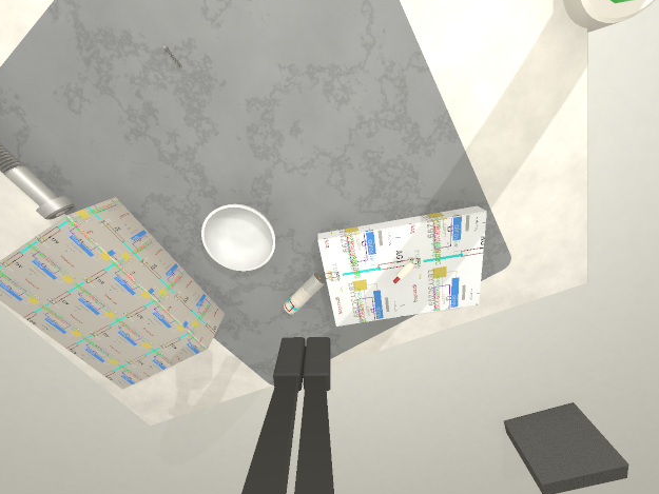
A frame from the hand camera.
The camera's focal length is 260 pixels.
(1) Work out how much farther point (50,214) lies from the camera than the bolt at (167,48) does.
Solution: 0.041 m
(2) Looking at this photo, what's the depth of the bowl at (238,237)?
Solution: 0.345 m
(3) Estimate how far from the lens point (219,472) is.
Solution: 2.130 m
(4) So how far away from us is the plug at (404,271) in this picture?
Solution: 0.342 m
(5) what's the real distance the box at (108,294) to point (596,159)
Solution: 1.685 m
(6) Please compute the straight-line distance between the plug at (404,271) and the battery at (304,293).
Solution: 0.139 m
(7) Measure the bowl at (238,237) to the bolt at (167,48), straight line.
Solution: 0.206 m
